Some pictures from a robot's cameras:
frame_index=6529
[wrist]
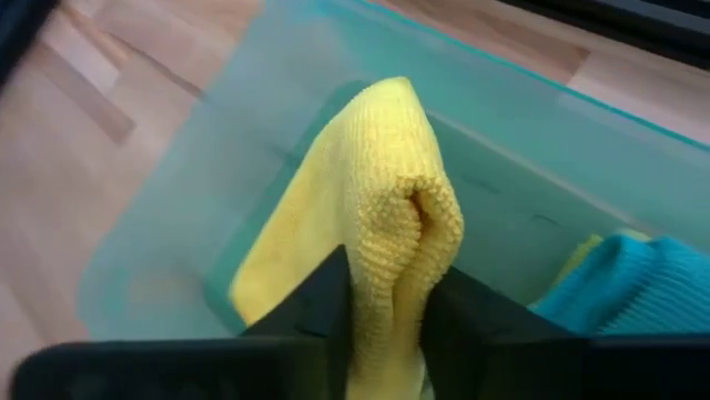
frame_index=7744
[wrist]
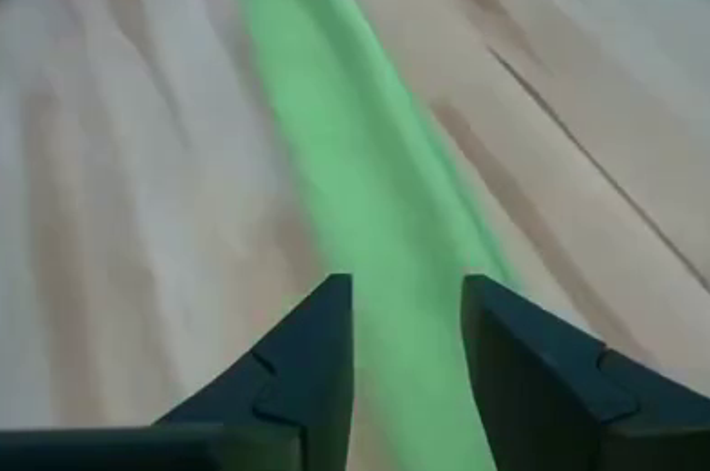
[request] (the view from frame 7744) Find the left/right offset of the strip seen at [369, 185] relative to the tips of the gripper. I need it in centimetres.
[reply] The lateral shift required before the jaws line up with the strip seen at [369, 185] is 0.9 cm to the left.
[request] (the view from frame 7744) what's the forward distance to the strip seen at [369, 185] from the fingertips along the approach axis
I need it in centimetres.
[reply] Along where the gripper points, the separation between its tips and the strip seen at [369, 185] is 19.0 cm.
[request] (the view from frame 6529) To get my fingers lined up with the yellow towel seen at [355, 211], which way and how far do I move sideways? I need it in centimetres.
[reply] The left/right displacement of the yellow towel seen at [355, 211] relative to the tool tip is 1.0 cm to the left.
